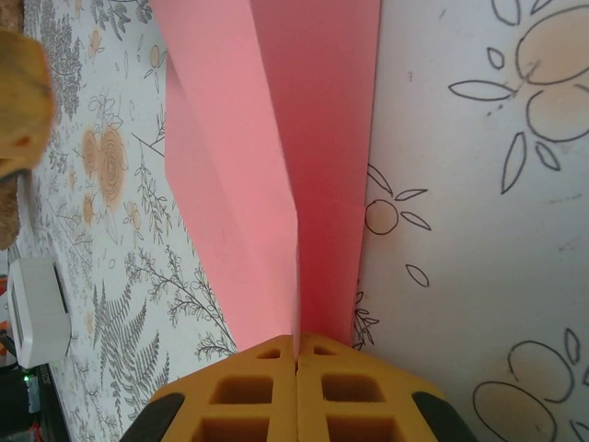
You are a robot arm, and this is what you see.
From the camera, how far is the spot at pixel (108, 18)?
Roughly 199 millimeters.
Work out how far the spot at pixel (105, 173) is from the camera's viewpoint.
Roughly 214 millimeters.
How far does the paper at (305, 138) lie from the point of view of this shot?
Roughly 84 millimeters.
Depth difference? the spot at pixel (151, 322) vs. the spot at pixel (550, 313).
Roughly 117 millimeters.
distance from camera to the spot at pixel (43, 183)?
Roughly 350 millimeters.
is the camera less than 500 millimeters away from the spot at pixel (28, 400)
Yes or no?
Yes.
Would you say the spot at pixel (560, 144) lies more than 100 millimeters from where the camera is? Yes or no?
No.
